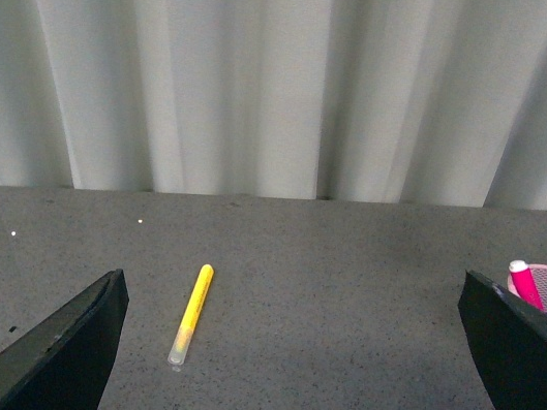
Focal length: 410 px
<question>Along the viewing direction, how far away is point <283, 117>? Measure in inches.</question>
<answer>23.6</answer>
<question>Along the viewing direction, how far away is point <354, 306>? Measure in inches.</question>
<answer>18.7</answer>
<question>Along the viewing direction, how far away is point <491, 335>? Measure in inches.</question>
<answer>3.6</answer>
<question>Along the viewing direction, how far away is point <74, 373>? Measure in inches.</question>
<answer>3.0</answer>
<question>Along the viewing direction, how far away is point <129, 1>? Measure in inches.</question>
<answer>20.5</answer>
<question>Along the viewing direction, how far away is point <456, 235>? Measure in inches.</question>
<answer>24.1</answer>
